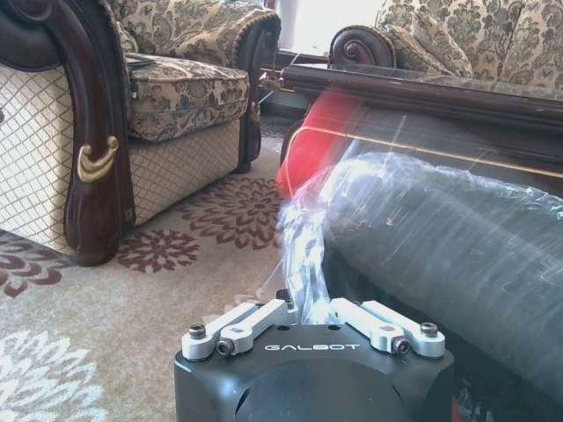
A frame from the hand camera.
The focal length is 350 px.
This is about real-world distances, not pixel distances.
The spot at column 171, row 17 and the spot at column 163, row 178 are 76.6 cm apart.
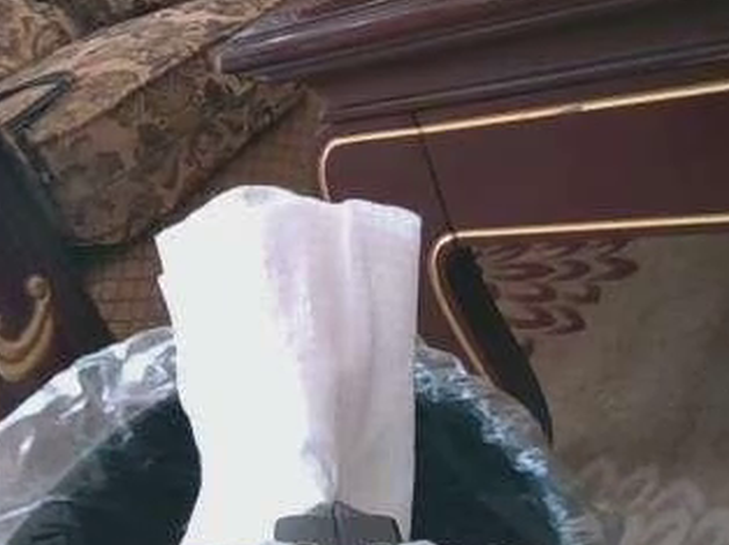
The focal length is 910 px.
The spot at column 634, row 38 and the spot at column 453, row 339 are 31.4 cm apart.
